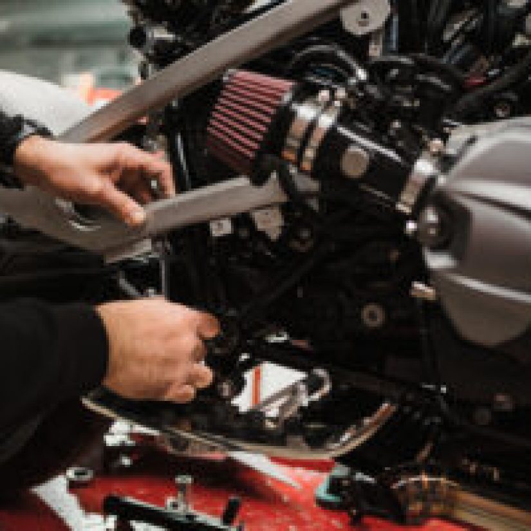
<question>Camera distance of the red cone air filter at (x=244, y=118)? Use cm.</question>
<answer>Approx. 108.3 centimeters.</answer>
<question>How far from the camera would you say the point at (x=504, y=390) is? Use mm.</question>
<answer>Approx. 1076 millimeters.</answer>
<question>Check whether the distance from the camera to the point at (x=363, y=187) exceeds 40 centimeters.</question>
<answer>Yes.</answer>
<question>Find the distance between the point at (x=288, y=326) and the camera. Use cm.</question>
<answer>Approx. 122.9 centimeters.</answer>
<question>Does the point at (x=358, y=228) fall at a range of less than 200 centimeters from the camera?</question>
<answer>Yes.</answer>
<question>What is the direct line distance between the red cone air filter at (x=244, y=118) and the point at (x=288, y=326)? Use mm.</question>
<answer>Approx. 254 millimeters.</answer>
